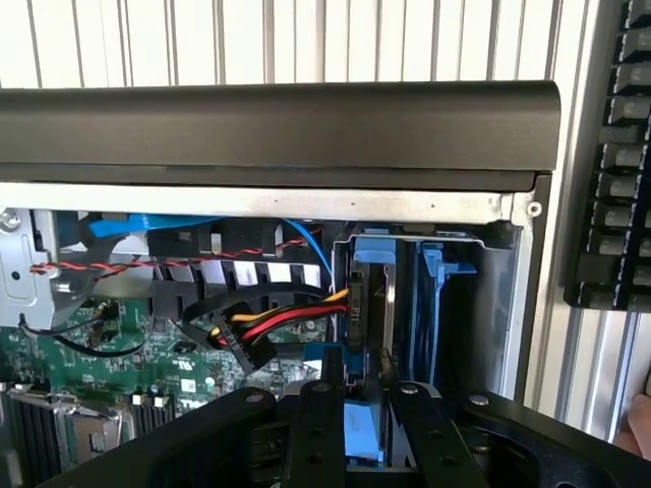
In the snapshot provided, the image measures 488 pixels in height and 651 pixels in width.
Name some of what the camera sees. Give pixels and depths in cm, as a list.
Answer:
- disk (368,305): 17.0 cm
- open computer case (305,122): 14.0 cm

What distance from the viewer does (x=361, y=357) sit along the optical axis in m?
0.173

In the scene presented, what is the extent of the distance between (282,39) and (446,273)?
0.748ft

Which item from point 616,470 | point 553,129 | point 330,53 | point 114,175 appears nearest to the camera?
point 616,470

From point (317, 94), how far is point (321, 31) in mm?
191

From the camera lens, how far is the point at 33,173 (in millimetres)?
162

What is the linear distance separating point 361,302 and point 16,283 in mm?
233

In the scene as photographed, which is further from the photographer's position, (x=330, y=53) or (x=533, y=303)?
(x=330, y=53)

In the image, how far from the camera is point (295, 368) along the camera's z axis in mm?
332

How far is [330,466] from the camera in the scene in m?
0.069

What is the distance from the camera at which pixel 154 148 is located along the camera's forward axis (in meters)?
0.151

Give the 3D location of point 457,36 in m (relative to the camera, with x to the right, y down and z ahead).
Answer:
(0.095, -0.153, 0.286)

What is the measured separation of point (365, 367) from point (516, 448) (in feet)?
0.297

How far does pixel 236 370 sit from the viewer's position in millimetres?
341

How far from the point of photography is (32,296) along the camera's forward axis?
25.7 cm

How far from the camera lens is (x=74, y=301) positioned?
274 millimetres

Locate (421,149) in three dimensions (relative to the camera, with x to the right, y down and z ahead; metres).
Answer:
(0.033, -0.033, 0.136)

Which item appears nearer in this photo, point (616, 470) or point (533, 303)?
point (616, 470)
